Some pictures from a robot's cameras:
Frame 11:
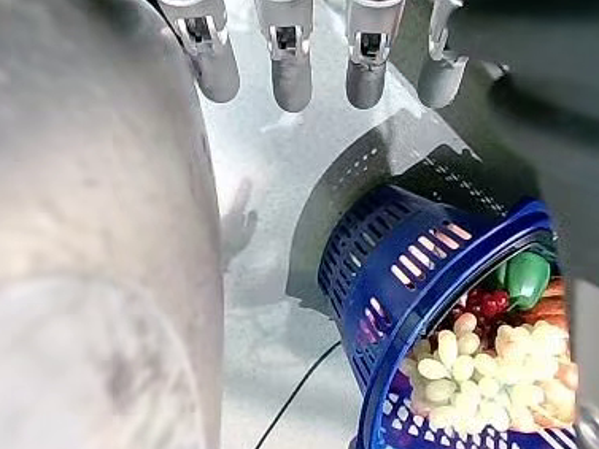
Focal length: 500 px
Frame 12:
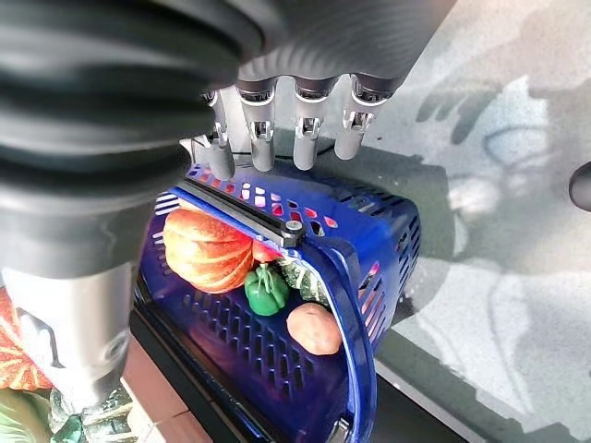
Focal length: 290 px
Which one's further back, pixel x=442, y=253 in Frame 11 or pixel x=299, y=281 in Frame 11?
pixel x=299, y=281 in Frame 11

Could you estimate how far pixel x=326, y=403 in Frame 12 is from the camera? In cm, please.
roughly 39.1cm

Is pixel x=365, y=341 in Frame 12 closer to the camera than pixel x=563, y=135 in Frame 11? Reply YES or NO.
NO

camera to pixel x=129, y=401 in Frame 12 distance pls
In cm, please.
roughly 41.8cm

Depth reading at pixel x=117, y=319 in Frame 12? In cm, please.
roughly 6.6cm

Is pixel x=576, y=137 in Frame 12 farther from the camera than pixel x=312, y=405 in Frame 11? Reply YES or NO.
NO

